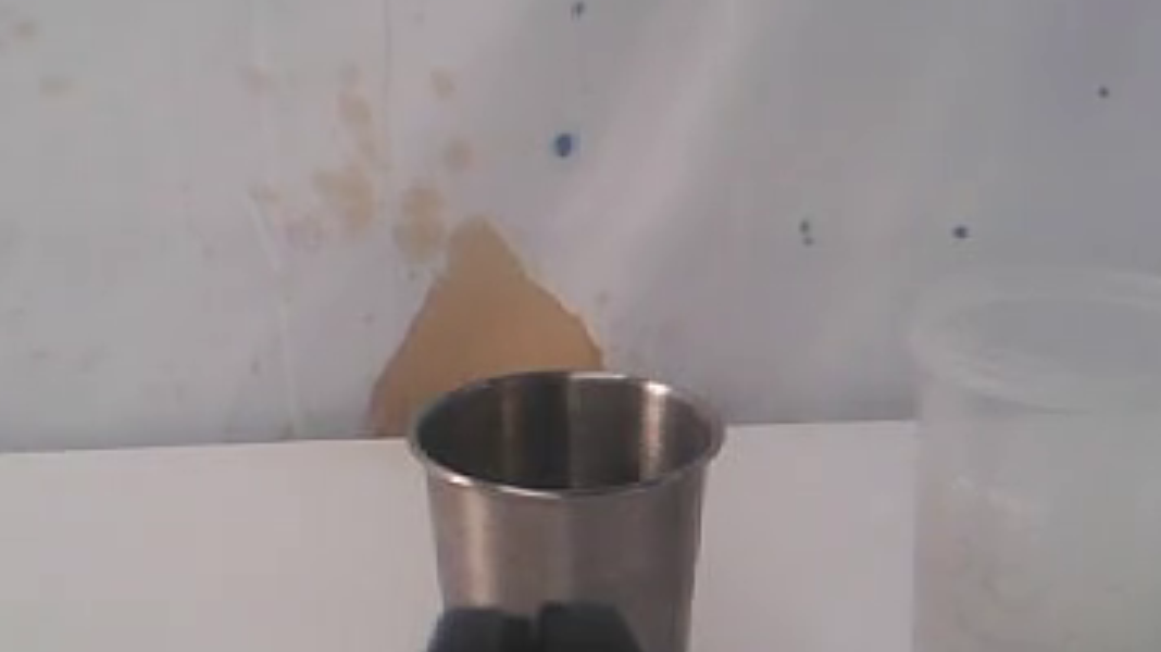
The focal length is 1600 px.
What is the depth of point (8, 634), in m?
0.57
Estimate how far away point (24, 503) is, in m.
0.68
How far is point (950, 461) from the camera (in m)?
0.47
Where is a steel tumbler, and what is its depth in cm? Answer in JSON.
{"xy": [572, 503], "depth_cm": 40.1}
